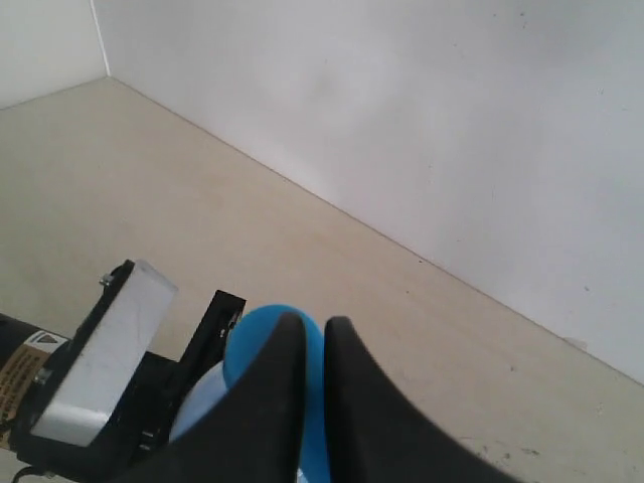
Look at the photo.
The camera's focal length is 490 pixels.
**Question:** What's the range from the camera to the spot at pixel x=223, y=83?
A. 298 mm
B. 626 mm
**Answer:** B.

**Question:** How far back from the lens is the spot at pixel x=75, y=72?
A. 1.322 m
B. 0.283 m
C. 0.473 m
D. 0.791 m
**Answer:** D.

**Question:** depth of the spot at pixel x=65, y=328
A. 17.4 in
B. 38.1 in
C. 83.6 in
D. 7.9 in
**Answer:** A.

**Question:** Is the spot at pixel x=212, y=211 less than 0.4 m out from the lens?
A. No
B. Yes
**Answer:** A.

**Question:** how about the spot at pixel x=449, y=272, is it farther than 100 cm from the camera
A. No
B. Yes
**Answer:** A.

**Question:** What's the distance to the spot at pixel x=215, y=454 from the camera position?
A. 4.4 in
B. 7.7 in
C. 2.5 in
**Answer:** C.

